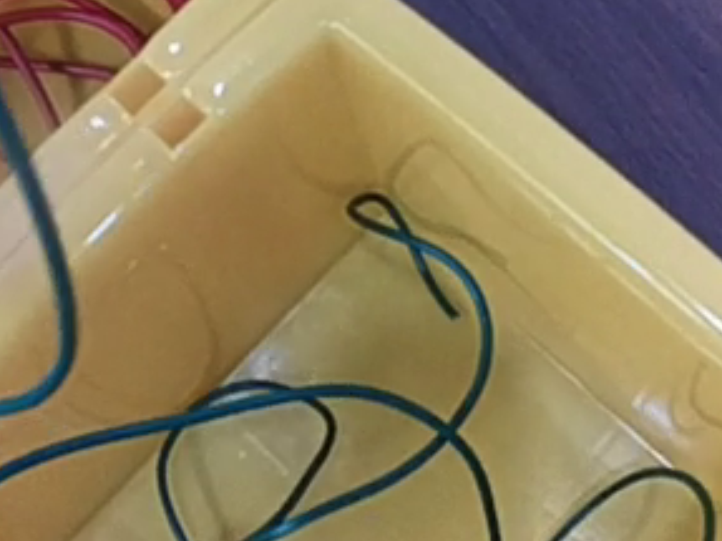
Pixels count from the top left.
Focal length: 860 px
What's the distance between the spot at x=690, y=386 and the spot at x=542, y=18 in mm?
around 120 mm
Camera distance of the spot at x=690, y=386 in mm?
around 112 mm
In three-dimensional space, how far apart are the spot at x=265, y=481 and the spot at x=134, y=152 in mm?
around 87 mm
